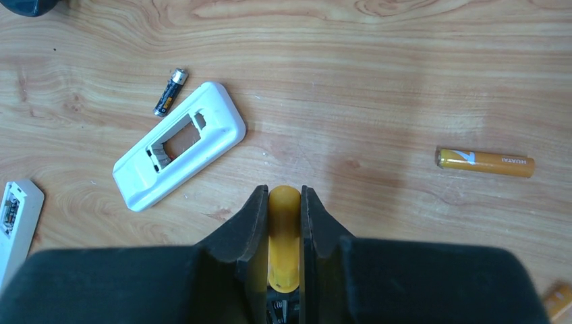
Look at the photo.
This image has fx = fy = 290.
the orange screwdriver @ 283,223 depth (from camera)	13 centimeters
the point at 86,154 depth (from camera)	29 centimeters
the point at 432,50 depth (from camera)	16 centimeters
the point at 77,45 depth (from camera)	28 centimeters
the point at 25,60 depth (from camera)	31 centimeters
